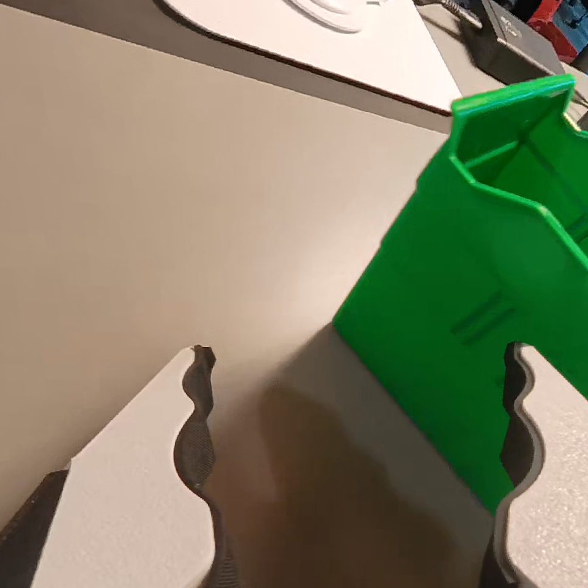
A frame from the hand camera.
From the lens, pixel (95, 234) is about 19 cm away.
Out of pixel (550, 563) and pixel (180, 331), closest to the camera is pixel (550, 563).
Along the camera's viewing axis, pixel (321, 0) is 36 cm out.
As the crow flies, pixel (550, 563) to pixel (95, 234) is 18 cm.
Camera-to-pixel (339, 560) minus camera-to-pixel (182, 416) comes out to 5 cm.
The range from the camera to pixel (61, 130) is 21 cm.
